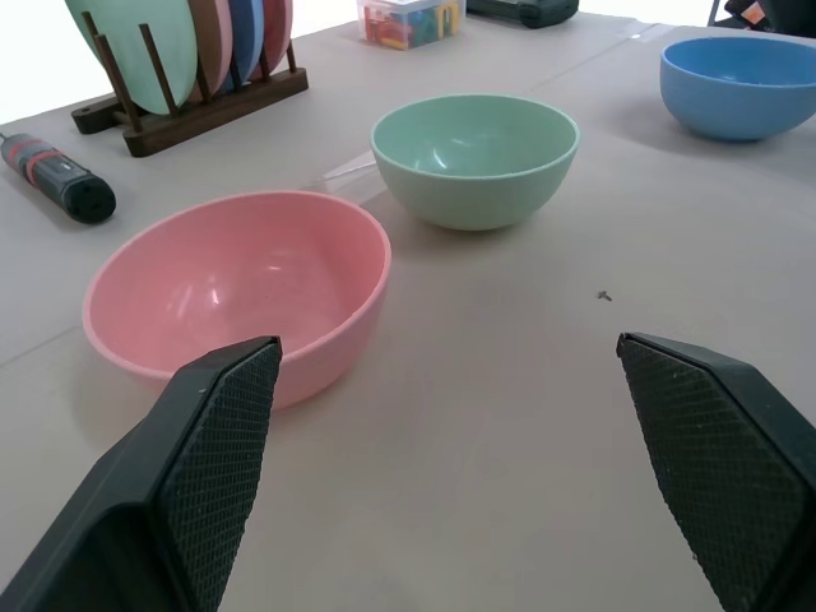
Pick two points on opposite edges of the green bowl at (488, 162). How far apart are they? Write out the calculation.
Physical size ≈ 11.2 cm
Edges: (376, 162), (571, 162)
Apparent size = 571 − 376 = 195 px
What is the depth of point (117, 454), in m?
0.062
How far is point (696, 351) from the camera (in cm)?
8.3
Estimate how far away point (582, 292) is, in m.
0.275
